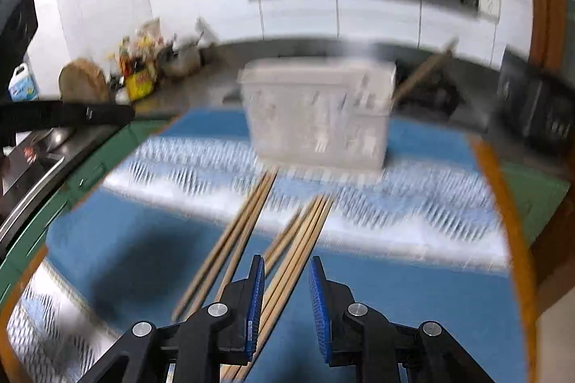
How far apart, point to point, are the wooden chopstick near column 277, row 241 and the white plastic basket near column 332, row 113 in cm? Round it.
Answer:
16
